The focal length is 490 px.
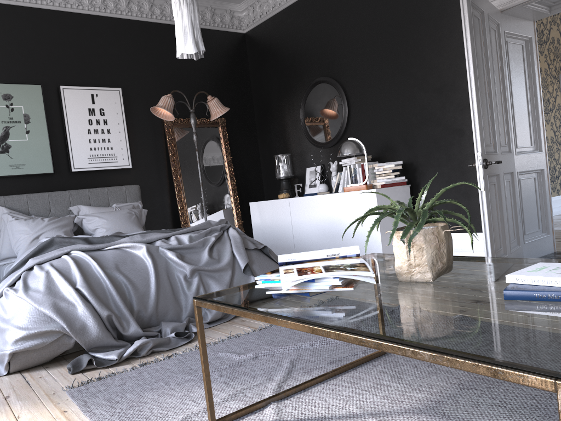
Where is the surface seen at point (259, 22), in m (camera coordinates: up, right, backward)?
(2.96, -0.32, -7.26)

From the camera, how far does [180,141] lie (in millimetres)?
6863

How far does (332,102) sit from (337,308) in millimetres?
5081

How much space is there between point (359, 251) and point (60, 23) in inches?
225

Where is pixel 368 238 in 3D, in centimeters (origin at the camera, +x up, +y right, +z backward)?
(-6, 30, -163)

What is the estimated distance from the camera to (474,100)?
3.66m

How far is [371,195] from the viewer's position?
16.7 ft

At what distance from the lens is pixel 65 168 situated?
5.99m

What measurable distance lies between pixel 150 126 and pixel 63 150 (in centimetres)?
119

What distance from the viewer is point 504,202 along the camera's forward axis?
4.13 metres

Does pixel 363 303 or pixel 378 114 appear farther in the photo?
pixel 378 114

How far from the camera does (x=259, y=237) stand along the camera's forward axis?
685 centimetres

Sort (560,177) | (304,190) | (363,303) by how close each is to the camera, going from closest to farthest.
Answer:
(363,303) → (304,190) → (560,177)

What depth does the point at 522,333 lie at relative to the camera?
1.09 meters

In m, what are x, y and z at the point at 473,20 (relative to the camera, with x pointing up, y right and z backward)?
(1.55, 1.50, -3.77)

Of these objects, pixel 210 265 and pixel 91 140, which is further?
pixel 91 140

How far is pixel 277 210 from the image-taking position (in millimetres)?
6440

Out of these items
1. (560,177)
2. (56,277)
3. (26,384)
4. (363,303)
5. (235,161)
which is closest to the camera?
(363,303)

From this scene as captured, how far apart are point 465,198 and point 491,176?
1.07m

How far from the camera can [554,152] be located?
876 cm

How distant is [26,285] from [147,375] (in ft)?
4.03

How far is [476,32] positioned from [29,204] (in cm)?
495

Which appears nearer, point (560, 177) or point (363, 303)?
point (363, 303)
